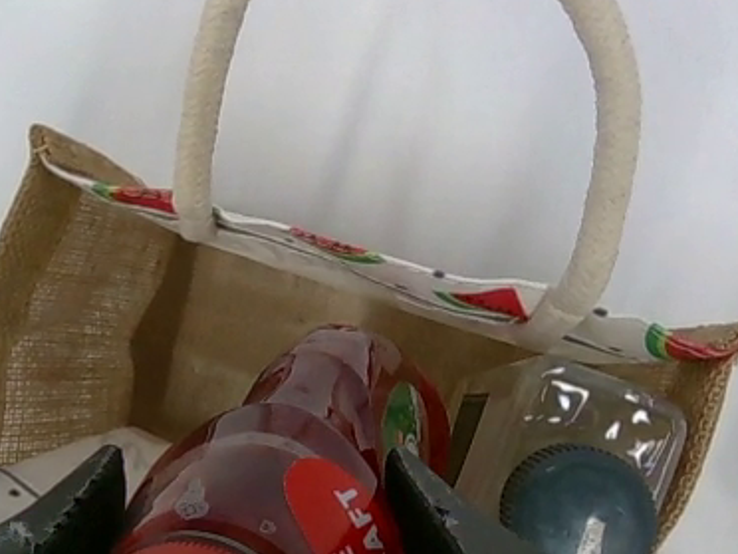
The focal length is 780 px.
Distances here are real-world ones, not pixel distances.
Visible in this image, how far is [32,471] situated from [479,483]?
0.495 feet

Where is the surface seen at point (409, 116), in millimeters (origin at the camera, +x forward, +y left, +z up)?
(383, -18, 75)

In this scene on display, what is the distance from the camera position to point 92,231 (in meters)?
0.264

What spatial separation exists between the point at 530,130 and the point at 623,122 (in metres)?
0.189

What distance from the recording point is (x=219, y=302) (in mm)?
366

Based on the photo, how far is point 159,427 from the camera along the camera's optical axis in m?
0.357

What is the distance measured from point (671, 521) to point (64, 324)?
204 millimetres

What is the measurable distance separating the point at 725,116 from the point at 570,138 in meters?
0.071

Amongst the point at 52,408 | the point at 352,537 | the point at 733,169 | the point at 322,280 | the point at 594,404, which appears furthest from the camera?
the point at 733,169

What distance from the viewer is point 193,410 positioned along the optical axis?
14.13 inches

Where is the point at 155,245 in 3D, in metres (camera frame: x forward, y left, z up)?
(0.317, 0.088, 0.013)

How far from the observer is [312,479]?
0.111m

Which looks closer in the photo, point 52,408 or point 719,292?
point 52,408

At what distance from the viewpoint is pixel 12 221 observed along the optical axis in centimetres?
22.1

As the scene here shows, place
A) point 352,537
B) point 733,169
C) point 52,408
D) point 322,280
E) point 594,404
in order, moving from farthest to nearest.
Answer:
point 733,169 > point 322,280 > point 52,408 > point 594,404 > point 352,537

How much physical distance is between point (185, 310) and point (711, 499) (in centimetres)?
25.7

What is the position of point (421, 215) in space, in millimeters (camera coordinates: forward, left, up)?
(375, -24, 28)

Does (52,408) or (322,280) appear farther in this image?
(322,280)

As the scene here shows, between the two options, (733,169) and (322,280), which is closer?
(322,280)

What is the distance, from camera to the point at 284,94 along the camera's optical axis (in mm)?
385

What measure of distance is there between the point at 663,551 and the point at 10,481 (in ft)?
0.933

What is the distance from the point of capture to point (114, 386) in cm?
30.6

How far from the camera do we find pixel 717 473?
364 mm
